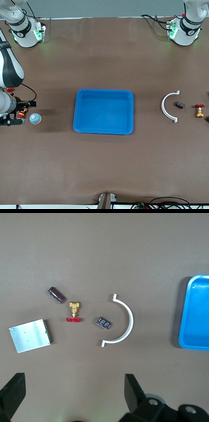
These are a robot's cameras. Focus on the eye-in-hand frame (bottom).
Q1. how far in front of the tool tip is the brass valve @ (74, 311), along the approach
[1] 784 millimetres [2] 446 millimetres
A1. 2

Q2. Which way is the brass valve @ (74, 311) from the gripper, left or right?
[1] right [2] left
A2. 2

